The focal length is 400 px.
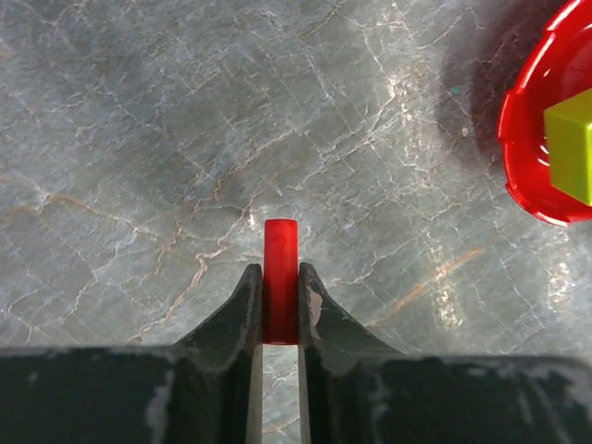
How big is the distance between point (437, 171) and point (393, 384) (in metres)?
0.156

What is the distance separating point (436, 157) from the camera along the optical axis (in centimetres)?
17.2

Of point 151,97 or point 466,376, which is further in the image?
point 151,97

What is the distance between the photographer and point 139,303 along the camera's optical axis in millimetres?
182

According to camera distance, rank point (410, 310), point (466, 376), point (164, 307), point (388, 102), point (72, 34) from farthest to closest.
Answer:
point (410, 310)
point (164, 307)
point (388, 102)
point (72, 34)
point (466, 376)

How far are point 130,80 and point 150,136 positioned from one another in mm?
20

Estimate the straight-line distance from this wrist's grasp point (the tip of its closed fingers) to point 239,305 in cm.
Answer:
4.8

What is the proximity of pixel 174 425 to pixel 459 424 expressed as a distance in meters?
0.027

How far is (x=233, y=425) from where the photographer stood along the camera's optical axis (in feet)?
0.196

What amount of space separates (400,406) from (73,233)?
16.3cm

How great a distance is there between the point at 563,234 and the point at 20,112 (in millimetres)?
246

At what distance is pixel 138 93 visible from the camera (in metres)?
0.140

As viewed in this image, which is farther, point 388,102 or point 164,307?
point 164,307

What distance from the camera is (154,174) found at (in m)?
0.155

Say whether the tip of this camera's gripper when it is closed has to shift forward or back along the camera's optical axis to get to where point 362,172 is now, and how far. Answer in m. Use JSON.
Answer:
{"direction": "forward", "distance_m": 0.020}

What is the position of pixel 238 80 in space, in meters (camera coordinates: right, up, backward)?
(-0.021, 0.051, -0.144)

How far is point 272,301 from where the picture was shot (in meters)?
0.121

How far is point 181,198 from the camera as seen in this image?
16.1 centimetres

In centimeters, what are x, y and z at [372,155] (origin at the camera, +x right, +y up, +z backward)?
(3.2, 2.7, -16.7)

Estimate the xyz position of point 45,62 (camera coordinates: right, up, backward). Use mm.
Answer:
(-84, 53, -131)

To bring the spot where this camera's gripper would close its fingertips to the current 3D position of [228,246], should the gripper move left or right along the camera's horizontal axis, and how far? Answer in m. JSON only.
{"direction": "left", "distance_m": 0.024}

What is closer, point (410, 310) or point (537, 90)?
point (537, 90)

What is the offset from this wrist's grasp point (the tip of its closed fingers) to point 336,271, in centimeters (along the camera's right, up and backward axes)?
(2.4, -0.5, -4.3)

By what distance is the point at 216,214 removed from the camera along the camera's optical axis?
0.167 meters

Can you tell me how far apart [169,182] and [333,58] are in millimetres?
78

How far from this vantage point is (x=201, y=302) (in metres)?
0.187

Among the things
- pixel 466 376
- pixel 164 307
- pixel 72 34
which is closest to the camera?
pixel 466 376
